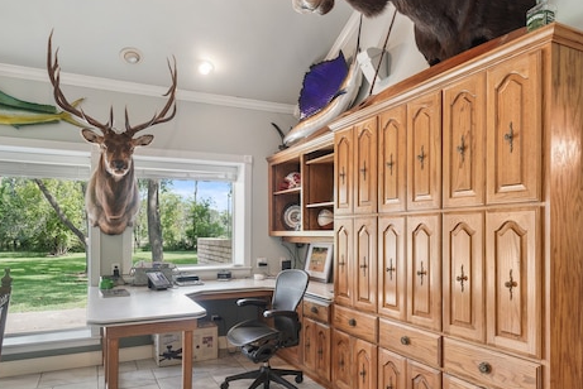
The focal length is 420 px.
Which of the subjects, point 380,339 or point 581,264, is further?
point 380,339

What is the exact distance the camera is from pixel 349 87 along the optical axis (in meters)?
3.90

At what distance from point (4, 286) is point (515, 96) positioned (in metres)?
2.40

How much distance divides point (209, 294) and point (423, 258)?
225 cm

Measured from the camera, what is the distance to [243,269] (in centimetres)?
491

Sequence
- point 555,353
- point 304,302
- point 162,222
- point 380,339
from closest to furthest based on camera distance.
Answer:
1. point 555,353
2. point 380,339
3. point 304,302
4. point 162,222

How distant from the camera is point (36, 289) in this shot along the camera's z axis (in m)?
4.33

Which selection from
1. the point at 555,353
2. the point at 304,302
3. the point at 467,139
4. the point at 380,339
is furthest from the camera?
the point at 304,302

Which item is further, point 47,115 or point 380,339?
point 47,115

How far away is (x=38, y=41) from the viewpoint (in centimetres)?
389

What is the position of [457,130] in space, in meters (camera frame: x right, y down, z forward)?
(0.93, -0.35, 2.33)

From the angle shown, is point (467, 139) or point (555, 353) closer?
point (555, 353)

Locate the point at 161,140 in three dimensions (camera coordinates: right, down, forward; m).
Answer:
(-1.40, -0.57, 4.62)

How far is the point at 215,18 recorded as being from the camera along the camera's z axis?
13.2 ft

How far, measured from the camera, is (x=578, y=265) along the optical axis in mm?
1851

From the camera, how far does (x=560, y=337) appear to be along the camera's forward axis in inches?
70.0

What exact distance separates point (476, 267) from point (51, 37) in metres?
3.63

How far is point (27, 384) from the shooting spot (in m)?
3.68

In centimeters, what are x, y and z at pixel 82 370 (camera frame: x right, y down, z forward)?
(-203, 173, 405)

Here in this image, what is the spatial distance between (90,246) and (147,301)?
133cm

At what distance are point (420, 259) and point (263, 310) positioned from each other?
2187 mm

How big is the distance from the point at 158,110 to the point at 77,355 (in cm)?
264

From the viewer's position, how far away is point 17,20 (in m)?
3.73
